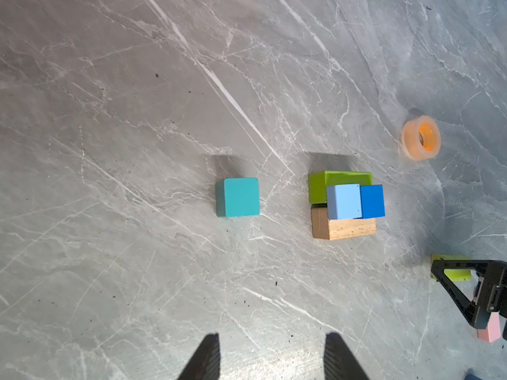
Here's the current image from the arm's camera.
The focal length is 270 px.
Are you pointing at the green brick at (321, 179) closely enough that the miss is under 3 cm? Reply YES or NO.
NO
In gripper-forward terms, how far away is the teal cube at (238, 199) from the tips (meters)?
0.136 m
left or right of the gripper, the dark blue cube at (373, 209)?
right
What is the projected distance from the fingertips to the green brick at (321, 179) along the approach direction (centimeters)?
18.2 cm
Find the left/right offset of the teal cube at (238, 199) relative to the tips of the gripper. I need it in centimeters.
2.6 cm to the left
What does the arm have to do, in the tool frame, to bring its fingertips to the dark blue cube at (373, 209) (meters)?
0.100 m to the right; 0.044 m down; 0.168 m forward
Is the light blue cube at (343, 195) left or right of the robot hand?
right
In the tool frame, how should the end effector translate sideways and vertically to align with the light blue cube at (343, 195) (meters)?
0.068 m to the right; 0.026 m down
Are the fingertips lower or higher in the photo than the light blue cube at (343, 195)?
lower
